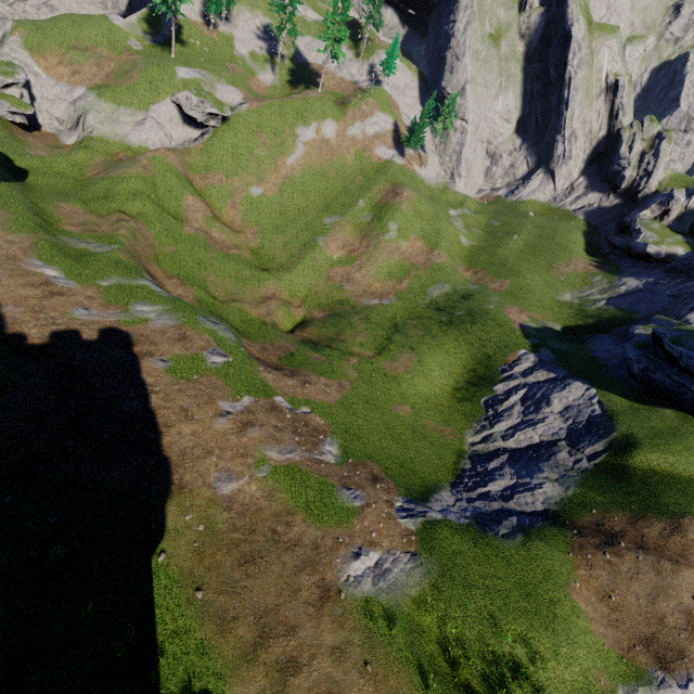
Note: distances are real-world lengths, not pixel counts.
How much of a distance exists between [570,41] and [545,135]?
13.7 m

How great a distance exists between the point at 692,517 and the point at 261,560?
2532 centimetres

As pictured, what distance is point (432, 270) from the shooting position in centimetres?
4919

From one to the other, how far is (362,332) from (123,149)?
38852 mm

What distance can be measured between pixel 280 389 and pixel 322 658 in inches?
650

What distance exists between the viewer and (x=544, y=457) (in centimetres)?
2772

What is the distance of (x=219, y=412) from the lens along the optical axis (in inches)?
836

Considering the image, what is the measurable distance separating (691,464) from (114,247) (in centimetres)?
4822

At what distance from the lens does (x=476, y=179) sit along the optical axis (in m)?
67.9

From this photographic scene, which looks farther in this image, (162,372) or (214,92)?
(214,92)

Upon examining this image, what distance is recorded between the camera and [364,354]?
1436 inches

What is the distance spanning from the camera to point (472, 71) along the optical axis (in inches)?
2425

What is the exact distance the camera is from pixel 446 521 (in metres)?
20.5

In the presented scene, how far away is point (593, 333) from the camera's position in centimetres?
4156

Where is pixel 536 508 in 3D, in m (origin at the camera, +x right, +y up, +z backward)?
(12.76, -10.86, -23.41)

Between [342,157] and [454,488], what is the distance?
175 ft

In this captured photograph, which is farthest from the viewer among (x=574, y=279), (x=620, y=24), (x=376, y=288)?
(x=620, y=24)

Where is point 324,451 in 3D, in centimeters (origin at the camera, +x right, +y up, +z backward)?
(-147, -692, -2295)

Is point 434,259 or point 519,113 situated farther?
point 519,113

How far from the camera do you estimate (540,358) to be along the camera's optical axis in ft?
117

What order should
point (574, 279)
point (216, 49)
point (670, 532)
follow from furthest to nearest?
point (216, 49) → point (574, 279) → point (670, 532)

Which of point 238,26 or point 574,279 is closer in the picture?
point 574,279

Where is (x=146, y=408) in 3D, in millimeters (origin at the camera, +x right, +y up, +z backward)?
(-11360, -3479, -19703)
